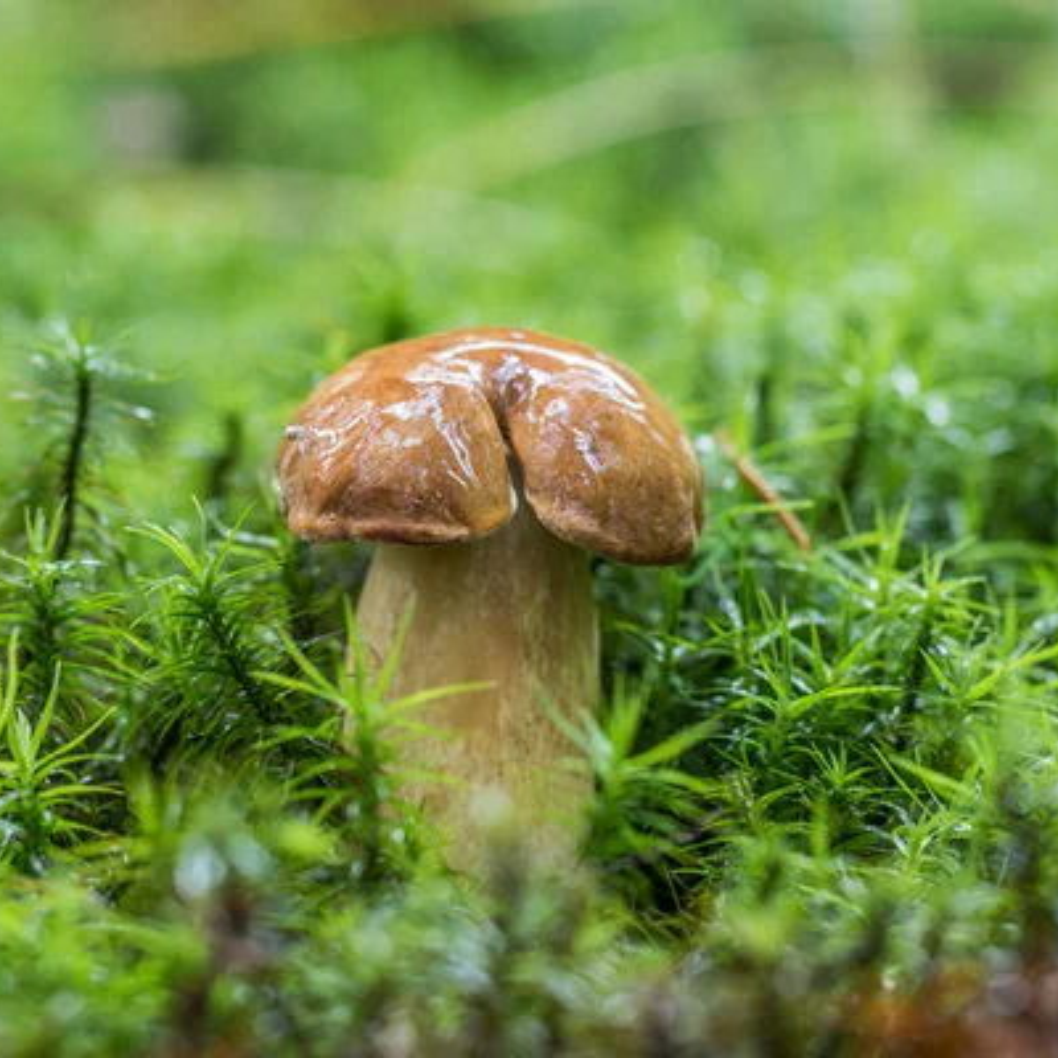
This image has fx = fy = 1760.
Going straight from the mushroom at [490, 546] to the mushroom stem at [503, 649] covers 0.5 in.
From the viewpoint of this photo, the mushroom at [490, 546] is 9.3 in away.
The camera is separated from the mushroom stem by 9.2 in.
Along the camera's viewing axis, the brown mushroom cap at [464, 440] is 8.7 in out.
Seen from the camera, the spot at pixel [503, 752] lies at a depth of 9.2 in.
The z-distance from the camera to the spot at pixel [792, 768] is 9.2 in.
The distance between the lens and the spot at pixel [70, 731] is 9.1 in.
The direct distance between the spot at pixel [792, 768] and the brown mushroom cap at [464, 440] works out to 2.4 in.
